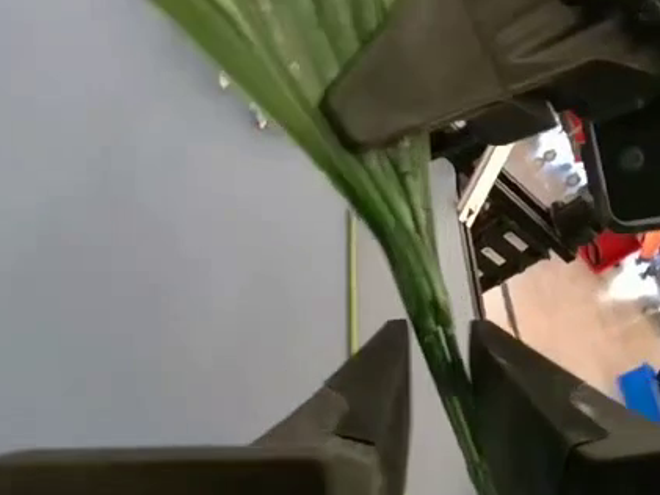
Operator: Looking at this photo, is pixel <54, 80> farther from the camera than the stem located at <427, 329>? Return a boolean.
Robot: true
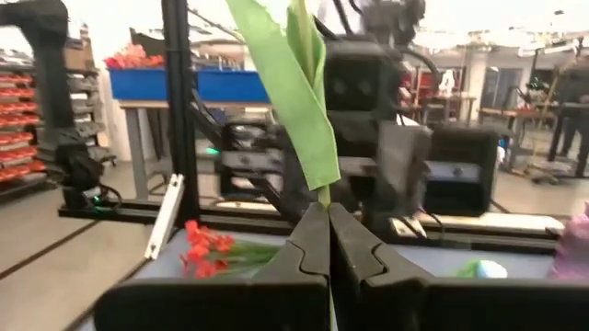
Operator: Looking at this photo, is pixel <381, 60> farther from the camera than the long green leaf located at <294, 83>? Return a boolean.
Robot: true
